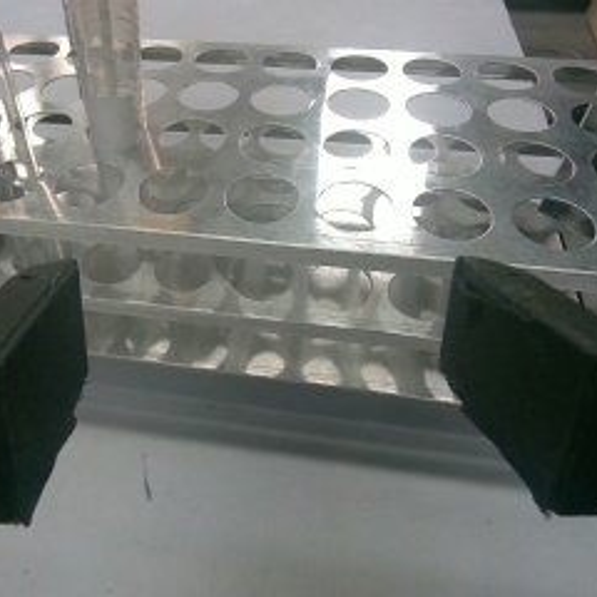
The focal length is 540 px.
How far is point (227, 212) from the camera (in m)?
0.135
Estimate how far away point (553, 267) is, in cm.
12.0
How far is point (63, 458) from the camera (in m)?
0.175
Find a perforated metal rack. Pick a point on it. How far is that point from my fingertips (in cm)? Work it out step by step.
Where the fingertips would meet: at (268, 329), depth ≈ 11.2 cm
Perforated metal rack: at (337, 167), depth ≈ 14.4 cm
Ahead = object depth − fingertip depth = 14.4 − 11.2 = 3.2 cm
Right of the fingertips ≈ 2.1 cm
Down from the fingertips ≈ -4.1 cm
Distance = √(ahead² + right² + down²) = √(3.2² + 2.1² + (-4.1)²) = 5.6 cm
